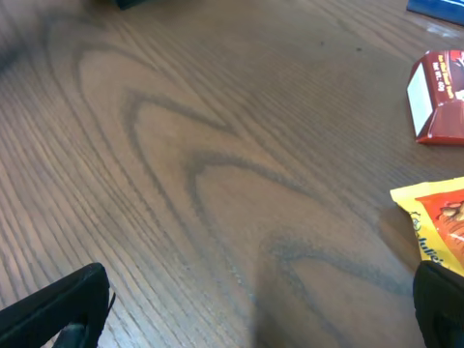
The left/right gap between the gripper fingers and the yellow-red snack packet at pixel (455, 207) measures 0.119m to the right.
The approach depth from the fingertips to the yellow-red snack packet at pixel (455, 207) is about 0.090m.
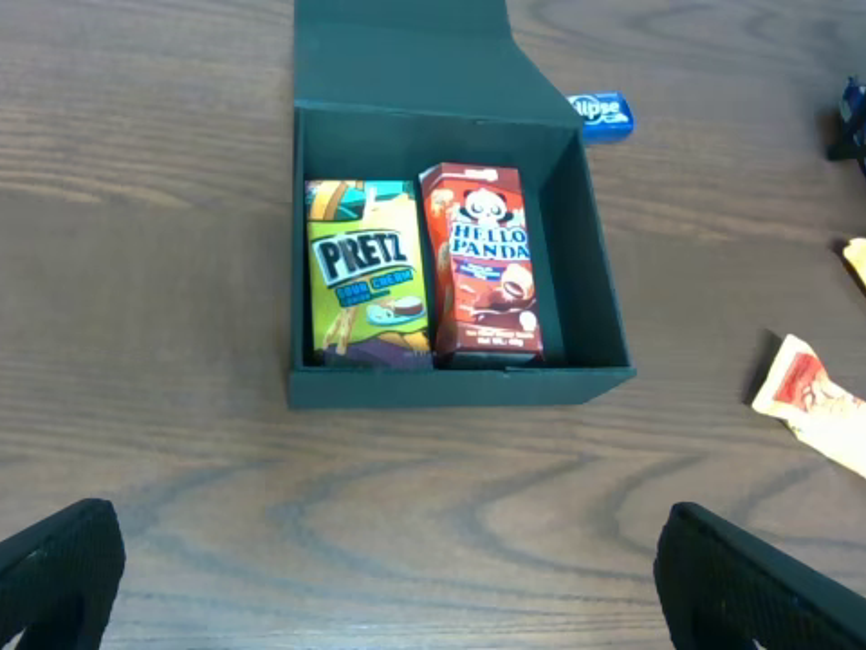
The left/right gap between the gripper fingers and the box at pixel (423, 91) measures 0.027m to the right.
The approach depth from the fingertips to the box at pixel (423, 91) is about 0.374m.
